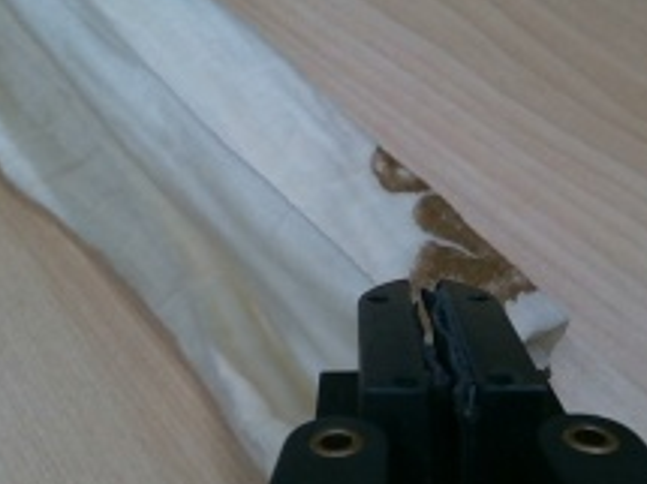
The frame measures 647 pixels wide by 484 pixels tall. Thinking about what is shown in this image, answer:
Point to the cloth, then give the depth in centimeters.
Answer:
(185, 124), 18.6 centimeters

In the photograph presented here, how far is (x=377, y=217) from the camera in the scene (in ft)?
0.528

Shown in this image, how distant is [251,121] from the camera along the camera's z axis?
186 mm

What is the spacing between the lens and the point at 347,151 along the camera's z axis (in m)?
0.180

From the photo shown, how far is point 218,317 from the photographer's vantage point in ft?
0.500

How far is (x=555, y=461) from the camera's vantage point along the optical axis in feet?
0.210

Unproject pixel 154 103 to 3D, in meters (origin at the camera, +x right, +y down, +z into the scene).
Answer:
(-0.048, -0.039, 0.193)

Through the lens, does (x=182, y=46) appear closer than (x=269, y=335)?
No

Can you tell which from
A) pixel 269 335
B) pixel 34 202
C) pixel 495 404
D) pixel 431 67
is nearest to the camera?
pixel 495 404

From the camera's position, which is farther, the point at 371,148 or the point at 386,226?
the point at 371,148

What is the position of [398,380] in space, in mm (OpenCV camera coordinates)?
(9, 17, 78)

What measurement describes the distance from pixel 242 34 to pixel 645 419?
0.520 feet

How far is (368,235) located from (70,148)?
9.3 cm

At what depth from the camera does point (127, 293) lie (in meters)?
0.166

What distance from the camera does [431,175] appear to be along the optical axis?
182 millimetres

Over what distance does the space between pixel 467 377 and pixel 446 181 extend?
110mm

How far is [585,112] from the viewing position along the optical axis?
192 millimetres

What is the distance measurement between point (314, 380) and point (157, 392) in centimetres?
4.1
